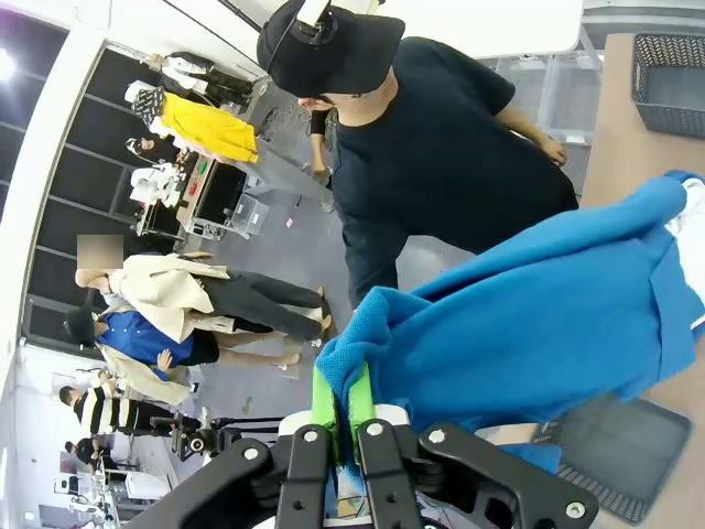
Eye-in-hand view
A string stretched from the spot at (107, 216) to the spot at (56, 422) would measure 2.83m.
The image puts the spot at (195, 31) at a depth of 2.79m.
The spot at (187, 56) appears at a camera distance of 3.57m.
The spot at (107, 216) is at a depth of 4.08m.
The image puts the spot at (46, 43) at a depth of 2.88m.
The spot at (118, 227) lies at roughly 4.19m from the camera.
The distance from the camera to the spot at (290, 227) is 3.08m.
